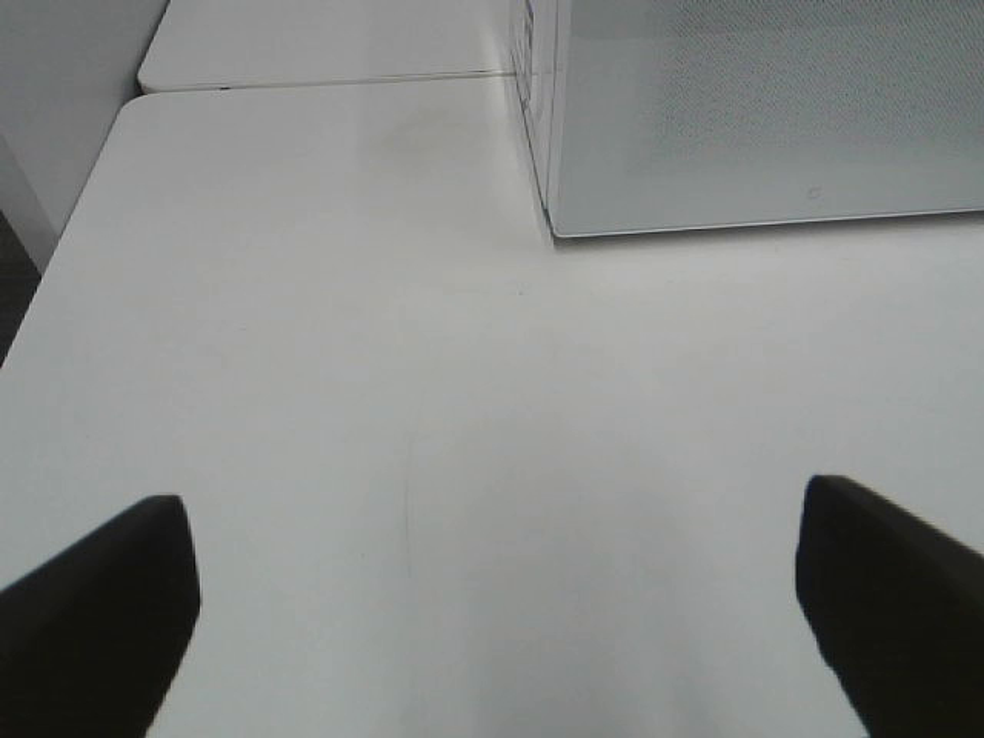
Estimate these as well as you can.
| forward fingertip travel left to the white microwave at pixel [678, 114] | 401 mm |
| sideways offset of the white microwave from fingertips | right by 127 mm |
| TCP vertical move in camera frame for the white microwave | up |
